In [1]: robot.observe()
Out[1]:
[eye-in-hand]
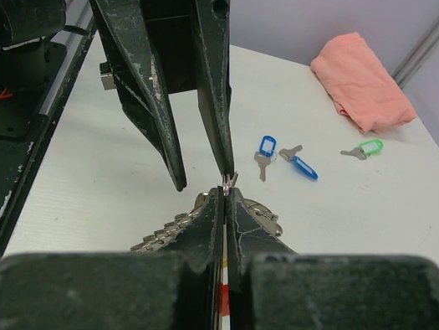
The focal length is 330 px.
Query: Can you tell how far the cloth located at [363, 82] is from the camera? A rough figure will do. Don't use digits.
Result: Twenty-five inches.
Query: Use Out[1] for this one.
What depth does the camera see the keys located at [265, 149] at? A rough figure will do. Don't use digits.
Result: Nineteen inches.
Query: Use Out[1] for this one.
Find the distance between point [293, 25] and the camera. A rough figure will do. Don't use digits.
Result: Twenty-eight inches.
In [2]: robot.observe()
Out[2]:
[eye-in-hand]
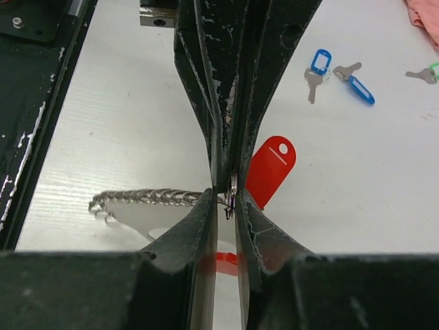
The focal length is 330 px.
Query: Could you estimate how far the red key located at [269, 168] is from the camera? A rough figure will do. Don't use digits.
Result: Seven inches.
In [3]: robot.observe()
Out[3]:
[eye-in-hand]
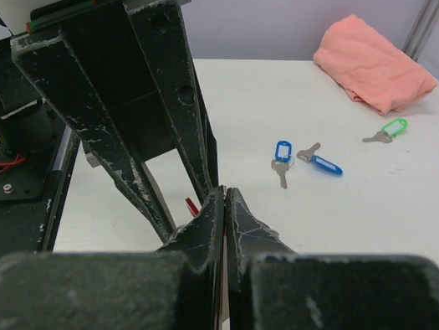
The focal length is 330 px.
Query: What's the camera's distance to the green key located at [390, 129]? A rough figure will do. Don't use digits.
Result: Twenty-one inches.
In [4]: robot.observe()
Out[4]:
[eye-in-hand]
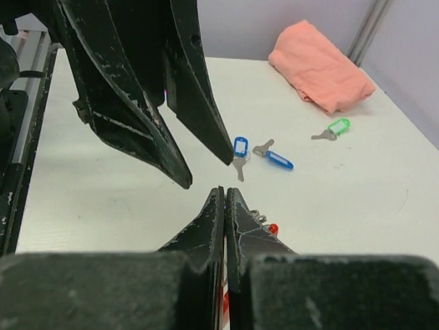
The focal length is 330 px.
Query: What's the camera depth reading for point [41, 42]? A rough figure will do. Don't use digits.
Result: Twenty-four inches.
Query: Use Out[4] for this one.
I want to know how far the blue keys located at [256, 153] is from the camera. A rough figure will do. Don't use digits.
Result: Twenty inches.
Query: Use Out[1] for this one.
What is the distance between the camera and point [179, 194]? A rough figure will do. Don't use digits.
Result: Sixteen inches.
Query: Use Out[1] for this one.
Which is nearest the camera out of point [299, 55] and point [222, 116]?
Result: Point [222, 116].
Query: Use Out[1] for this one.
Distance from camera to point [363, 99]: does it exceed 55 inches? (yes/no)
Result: No.
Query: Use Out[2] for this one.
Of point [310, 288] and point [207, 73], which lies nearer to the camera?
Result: Point [310, 288].
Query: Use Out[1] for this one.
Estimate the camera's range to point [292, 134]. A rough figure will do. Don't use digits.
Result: Twenty-one inches.
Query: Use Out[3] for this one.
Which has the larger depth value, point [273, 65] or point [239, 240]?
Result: Point [273, 65].
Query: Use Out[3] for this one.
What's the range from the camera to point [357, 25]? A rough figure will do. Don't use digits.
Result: Twenty-five inches.
